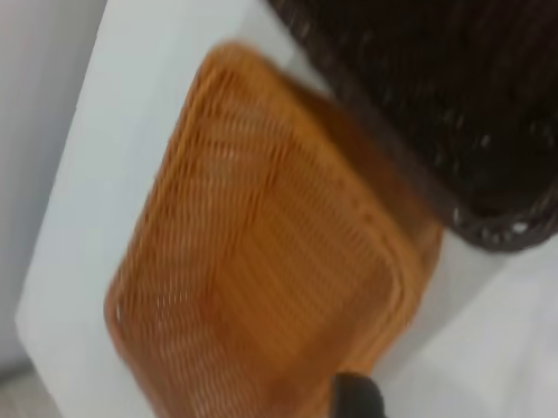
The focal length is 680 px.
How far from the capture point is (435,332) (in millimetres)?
443

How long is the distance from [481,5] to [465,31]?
0.050 feet

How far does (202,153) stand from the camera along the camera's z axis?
0.461 meters

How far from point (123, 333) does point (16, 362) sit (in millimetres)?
614

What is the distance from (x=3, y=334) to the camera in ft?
3.269

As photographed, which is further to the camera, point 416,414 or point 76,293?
point 76,293

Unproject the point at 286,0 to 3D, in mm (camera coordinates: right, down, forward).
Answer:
(4, -102, 338)

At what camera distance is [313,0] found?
34.3 centimetres

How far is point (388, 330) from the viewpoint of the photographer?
348 mm

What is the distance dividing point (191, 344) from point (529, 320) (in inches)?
11.22

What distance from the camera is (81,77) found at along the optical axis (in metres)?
0.785

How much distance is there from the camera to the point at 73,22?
72.4 cm

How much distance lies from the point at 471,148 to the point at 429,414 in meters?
0.218

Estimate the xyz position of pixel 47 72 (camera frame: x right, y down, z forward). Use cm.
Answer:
(-25.2, -14.9, 74.6)

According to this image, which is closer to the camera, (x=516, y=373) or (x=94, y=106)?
(x=516, y=373)

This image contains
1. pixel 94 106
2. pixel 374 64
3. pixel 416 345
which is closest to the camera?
pixel 374 64

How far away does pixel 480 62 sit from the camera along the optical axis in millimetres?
365

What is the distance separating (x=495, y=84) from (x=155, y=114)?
356mm

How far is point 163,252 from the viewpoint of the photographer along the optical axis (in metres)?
0.529

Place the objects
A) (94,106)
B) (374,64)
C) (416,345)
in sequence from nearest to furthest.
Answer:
(374,64) → (416,345) → (94,106)

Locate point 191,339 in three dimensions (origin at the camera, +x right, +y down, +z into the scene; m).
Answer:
(-0.075, 0.112, 0.575)

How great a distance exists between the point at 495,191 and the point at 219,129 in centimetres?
20.8
